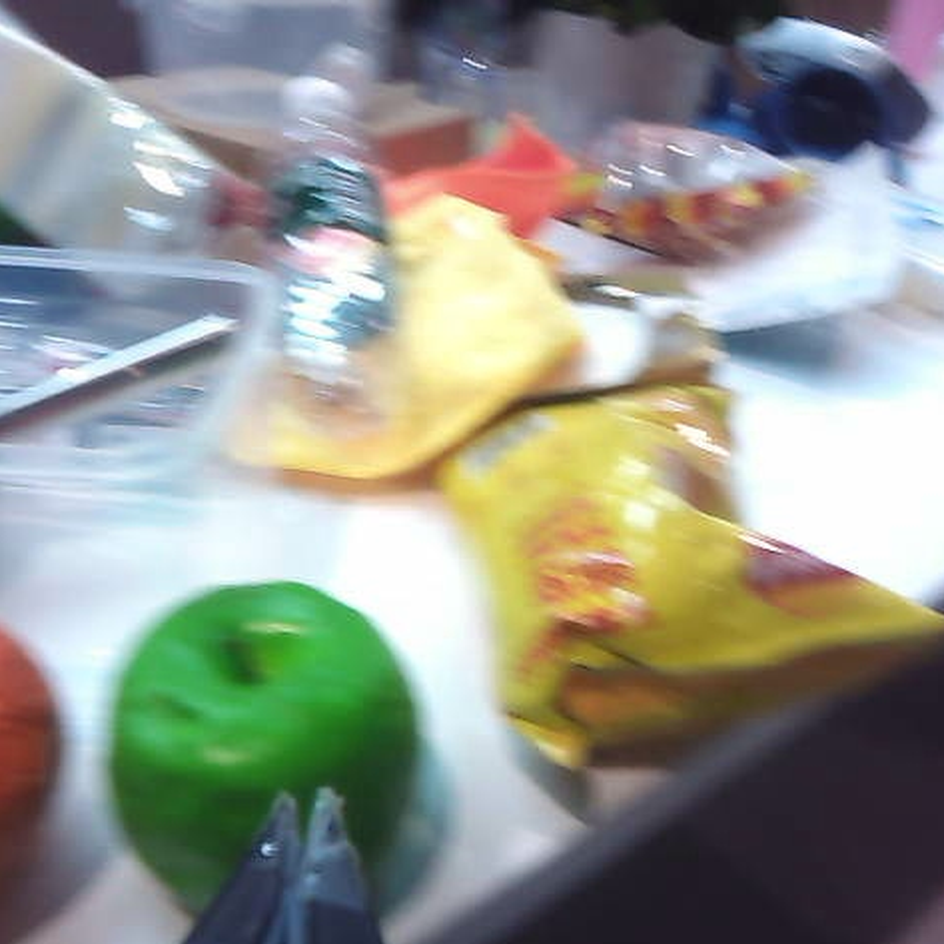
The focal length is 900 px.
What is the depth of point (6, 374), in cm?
41.7
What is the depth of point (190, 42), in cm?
51.9
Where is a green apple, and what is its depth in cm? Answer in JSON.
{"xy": [264, 699], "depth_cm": 20.2}
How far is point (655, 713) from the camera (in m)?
0.249
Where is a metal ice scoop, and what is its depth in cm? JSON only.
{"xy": [42, 390], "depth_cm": 31.9}
